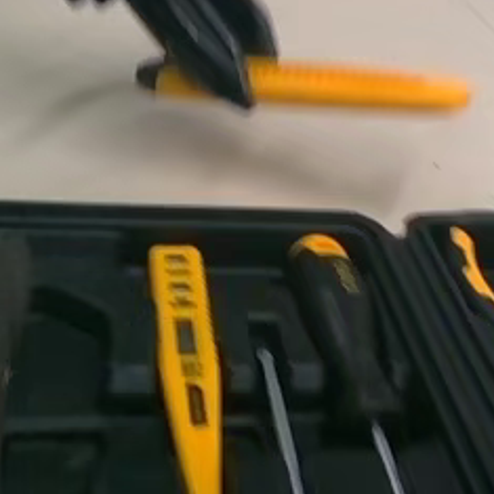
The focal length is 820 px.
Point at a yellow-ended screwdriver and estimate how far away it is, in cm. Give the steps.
Pixel: (188, 352)
Edges: (169, 424), (219, 416)
Apparent size = √((219 - 169)² + (424 - 416)²) = 51 px
Actual size ≈ 1.4 cm
Depth = focal length · actual size / apparent size = 820 · 1.4 / 51 = 22.5 cm
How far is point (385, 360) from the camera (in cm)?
26.0
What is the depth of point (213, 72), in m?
0.325
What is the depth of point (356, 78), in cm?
33.5
